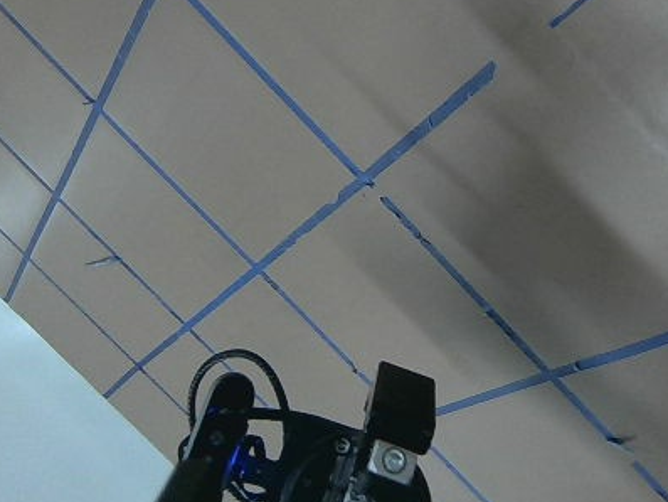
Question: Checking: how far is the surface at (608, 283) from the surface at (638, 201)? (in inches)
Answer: Straight line: 3.4 in.

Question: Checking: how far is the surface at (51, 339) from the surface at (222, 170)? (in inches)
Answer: Straight line: 30.4 in.

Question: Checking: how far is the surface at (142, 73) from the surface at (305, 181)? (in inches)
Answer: Straight line: 7.6 in.

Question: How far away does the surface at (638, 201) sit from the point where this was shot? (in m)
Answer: Looks like 0.514 m.

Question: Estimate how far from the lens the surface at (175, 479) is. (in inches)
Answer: Maybe 5.5 in.

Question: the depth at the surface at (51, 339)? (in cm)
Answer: I'd estimate 141.2 cm.

